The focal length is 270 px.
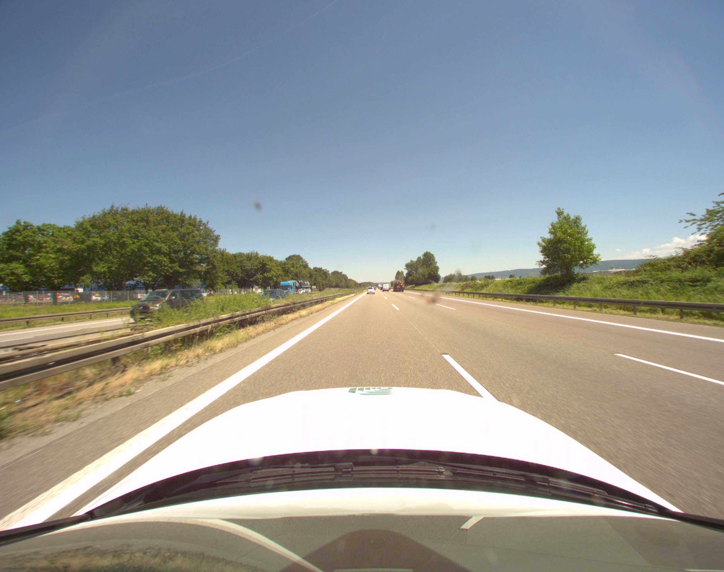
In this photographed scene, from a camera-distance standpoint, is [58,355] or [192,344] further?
[192,344]

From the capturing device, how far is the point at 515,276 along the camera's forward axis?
33.5m

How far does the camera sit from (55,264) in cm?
3756

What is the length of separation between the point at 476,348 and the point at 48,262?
66.9 meters

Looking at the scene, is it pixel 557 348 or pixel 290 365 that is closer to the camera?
pixel 290 365

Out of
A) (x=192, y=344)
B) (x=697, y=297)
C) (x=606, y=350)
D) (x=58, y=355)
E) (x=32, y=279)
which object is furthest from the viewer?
(x=32, y=279)

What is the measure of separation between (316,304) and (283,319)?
10166 mm

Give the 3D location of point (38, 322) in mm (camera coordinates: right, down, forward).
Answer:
(-25777, 2926, 21228)

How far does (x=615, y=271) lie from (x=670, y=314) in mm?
9228

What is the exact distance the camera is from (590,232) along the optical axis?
78.5 feet

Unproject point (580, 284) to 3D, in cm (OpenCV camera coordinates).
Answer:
(1708, 2, 2173)

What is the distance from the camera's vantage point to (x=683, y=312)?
12.7 metres

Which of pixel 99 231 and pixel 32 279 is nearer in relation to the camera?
pixel 99 231

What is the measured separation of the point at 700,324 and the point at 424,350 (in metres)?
11.2

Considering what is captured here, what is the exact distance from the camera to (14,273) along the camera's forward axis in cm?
4432

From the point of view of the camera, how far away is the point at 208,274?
57609 millimetres

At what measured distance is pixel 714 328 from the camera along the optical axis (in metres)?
8.96

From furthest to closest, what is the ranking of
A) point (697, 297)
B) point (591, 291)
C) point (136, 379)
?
point (591, 291) > point (697, 297) > point (136, 379)

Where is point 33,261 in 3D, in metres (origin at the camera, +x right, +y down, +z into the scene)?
(-56.00, -3.74, 45.43)

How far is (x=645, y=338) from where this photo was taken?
24.7ft

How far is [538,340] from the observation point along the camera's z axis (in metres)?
7.44

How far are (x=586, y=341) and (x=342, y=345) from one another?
6.50 m

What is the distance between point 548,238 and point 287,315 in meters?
25.8
